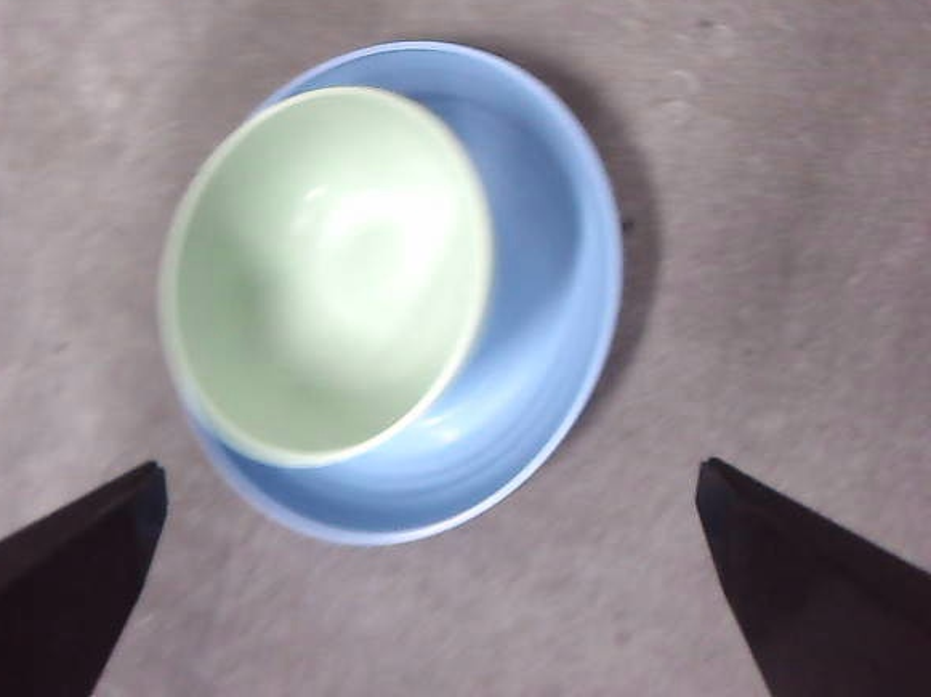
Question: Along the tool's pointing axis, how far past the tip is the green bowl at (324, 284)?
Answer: 0.20 metres

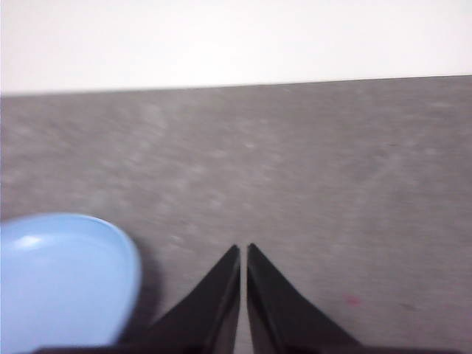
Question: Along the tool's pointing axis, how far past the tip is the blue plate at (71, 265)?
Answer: 0.14 metres

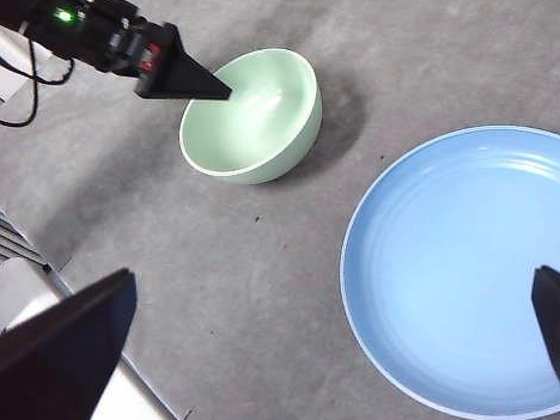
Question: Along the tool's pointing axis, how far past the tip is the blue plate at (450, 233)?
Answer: 0.23 metres

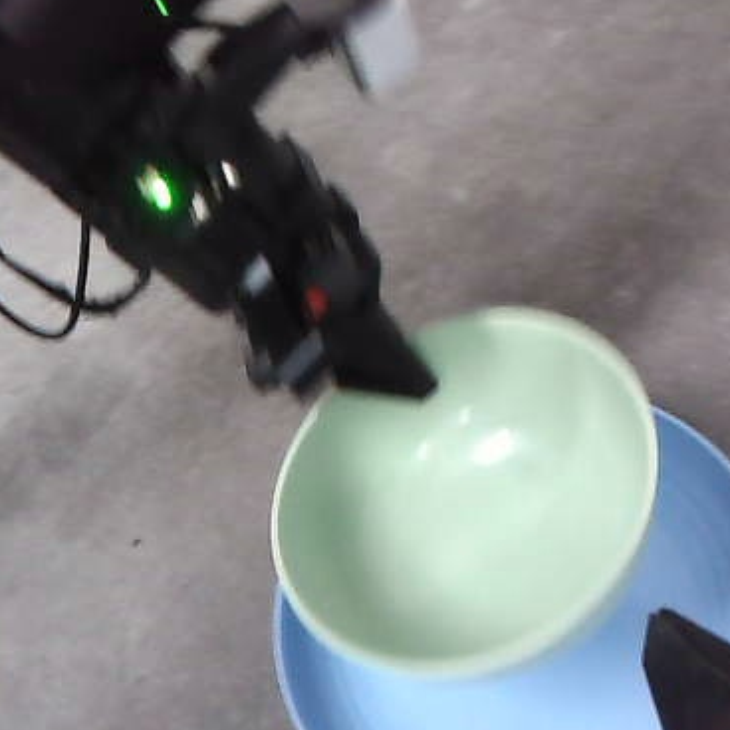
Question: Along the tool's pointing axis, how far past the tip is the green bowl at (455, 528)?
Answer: 0.20 metres

